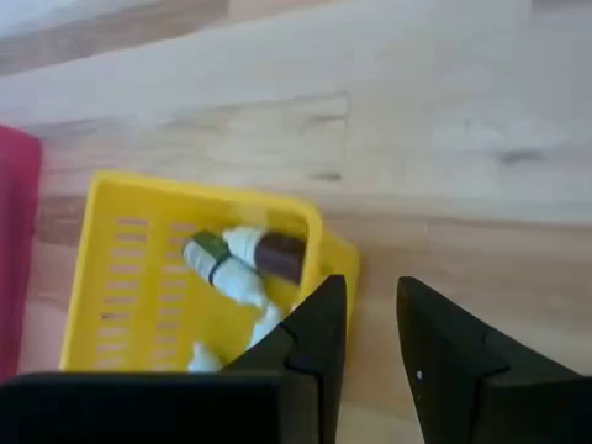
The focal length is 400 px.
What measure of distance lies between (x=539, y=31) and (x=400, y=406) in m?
0.148

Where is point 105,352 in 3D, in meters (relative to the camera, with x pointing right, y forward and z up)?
(-0.079, 0.174, -0.054)

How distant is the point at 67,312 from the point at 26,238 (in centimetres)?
7.1

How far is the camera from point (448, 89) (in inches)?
5.94

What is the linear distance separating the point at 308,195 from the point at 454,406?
126mm

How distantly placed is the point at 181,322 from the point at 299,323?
13.5 centimetres

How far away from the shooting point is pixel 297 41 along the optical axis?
193 millimetres

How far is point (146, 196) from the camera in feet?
0.551

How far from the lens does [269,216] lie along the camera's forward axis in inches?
6.03

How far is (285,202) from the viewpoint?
0.403 feet

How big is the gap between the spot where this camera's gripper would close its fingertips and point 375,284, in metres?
0.055

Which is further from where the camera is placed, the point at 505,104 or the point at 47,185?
the point at 47,185

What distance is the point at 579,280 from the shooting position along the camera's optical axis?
12.2cm

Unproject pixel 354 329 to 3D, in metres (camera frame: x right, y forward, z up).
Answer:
(0.025, 0.165, -0.045)

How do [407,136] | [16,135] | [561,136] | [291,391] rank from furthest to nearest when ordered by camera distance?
[16,135] → [407,136] → [561,136] → [291,391]

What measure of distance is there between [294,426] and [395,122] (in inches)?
5.60

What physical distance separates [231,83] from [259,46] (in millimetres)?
24

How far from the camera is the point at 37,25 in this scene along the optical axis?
33.7 cm

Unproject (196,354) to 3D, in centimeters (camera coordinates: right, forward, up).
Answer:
(-4.7, 19.6, -6.3)

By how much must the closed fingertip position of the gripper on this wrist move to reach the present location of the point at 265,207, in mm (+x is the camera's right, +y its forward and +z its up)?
(-31, 28, 24)

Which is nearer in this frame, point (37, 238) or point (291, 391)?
point (291, 391)

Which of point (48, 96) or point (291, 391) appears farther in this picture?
point (48, 96)

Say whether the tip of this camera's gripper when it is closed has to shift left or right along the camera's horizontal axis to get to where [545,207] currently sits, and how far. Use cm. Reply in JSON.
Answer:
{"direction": "right", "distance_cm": 6.4}

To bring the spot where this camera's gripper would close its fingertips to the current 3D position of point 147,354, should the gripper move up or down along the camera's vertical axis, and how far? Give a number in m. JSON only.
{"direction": "down", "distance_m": 0.040}

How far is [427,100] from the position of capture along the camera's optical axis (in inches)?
6.11

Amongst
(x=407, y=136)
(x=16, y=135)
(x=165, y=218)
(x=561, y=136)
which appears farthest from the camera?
(x=16, y=135)

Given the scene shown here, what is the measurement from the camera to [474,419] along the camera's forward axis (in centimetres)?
5.9
